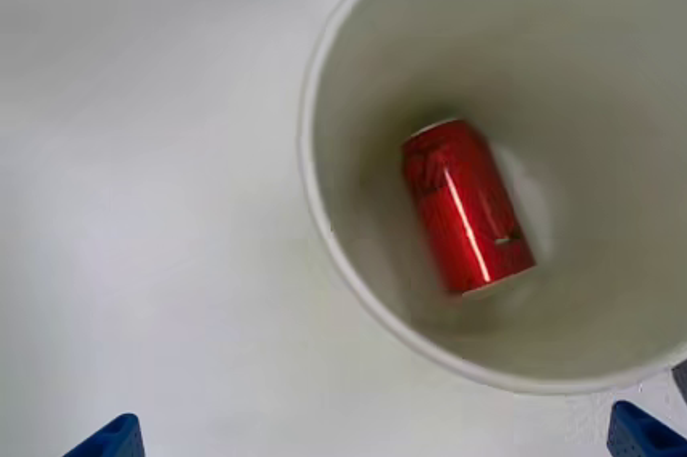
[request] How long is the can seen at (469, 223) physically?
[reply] It measures roughly 0.122 m.
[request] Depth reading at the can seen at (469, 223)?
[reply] 0.413 m.
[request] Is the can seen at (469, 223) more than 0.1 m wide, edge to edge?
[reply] No
